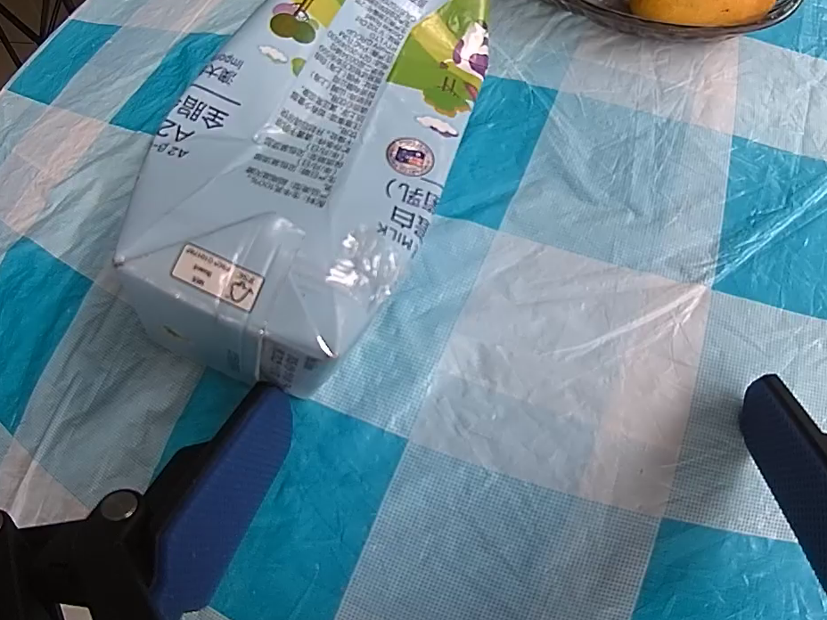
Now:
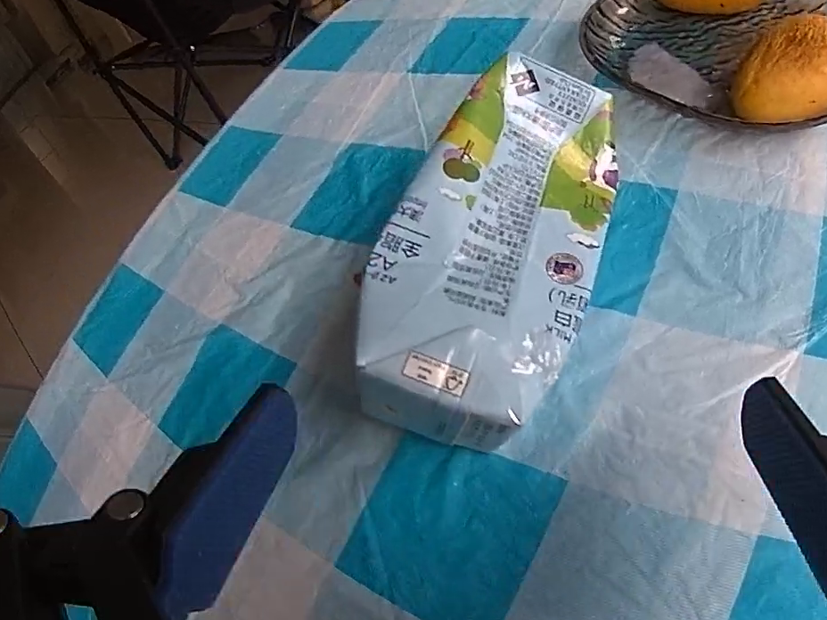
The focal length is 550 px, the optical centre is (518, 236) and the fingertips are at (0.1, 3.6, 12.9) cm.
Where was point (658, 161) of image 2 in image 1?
[536, 59]
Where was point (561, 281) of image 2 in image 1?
[405, 171]
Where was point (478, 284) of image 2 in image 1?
[293, 166]
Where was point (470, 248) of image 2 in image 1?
[289, 122]
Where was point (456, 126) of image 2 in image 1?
out of view
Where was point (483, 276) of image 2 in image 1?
[302, 157]
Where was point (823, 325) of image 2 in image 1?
[735, 257]
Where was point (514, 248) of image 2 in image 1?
[347, 127]
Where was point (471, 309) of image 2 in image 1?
[279, 195]
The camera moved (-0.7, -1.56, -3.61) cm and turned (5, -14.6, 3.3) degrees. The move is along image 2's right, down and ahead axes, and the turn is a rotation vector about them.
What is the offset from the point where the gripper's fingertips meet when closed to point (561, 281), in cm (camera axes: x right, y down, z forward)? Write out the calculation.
Same point in image 1: (405, 171)
Lens distortion: small
Corrected for the turn = (405, 171) rotated by (-5, 14.6, -3.3) degrees = (545, 223)
Parallax in y = 223 - 281 = -58 px
Pixels from centre = 223 - 236 = -13 px
Depth = (focal length × move down - pixels from centre × move ahead) / parallax = (550 × (-1.56) - (-13) × (-3.61)) / (-58) = (-858 - 46.93) / (-58) = -904.93 / (-58) = 15.6 cm
Right of the camera = (x - centre x) × depth / focal length = (561 - 518) × 15.6 / 550 = 1.2 cm
Down from the camera = (y - centre y) × depth / focal length = (281 - 236) × 15.6 / 550 = 1.3 cm
From the fingertips = (right, down, depth) - fingertips = (1.2, 1.3, 15.6) - (0.1, 3.6, 12.9) = (1.1, -2.3, 2.7) cm
Would the fingertips close on that exact spot? no
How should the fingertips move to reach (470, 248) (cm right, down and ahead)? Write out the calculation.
Same point in image 1: (289, 122)
Lens distortion: too large to triangulate
Depth by eye ≈ 14.8 cm
Right of the camera = (x - centre x) × depth / focal length = (470 - 518) × 14.8 / 550 = -1.3 cm
Down from the camera = (y - centre y) × depth / focal length = (248 - 236) × 14.8 / 550 = 0.3 cm
From the fingertips = (right, down, depth) - fingertips = (-1.3, 0.3, 14.8) - (0.1, 3.6, 12.9) = (-1.4, -3.3, 1.9) cm
Would the fingertips close on that exact spot? no
